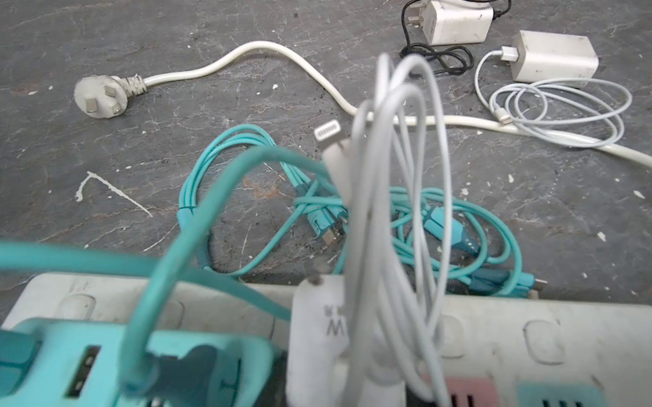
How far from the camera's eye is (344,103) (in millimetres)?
260

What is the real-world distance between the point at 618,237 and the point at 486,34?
0.213 meters

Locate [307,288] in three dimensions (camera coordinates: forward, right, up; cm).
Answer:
(8.2, -0.4, -2.0)

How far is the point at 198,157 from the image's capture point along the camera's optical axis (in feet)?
0.787

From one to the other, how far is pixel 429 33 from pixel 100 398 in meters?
0.344

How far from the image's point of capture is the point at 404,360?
72 millimetres

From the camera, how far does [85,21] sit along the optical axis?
0.361m

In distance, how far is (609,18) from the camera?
32.1 centimetres

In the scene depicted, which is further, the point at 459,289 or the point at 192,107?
the point at 192,107

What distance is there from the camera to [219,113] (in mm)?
265

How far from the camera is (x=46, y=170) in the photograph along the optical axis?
0.241 metres

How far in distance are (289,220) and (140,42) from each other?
27.1 cm

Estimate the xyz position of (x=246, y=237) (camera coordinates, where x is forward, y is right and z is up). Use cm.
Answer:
(20.0, -5.0, -2.0)

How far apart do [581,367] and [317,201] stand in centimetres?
14.7

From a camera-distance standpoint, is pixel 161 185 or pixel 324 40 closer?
pixel 161 185

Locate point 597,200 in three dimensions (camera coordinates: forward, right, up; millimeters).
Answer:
(199, 185, 2)

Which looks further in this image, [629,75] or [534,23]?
[534,23]

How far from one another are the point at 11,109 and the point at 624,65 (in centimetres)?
55.7

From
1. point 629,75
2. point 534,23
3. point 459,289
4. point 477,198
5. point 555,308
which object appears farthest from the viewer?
point 534,23

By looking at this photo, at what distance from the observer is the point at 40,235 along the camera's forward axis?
0.211 meters

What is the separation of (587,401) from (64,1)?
58.0 centimetres

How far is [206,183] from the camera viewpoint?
0.226 metres

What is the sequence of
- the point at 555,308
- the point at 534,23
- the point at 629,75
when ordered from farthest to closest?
1. the point at 534,23
2. the point at 629,75
3. the point at 555,308
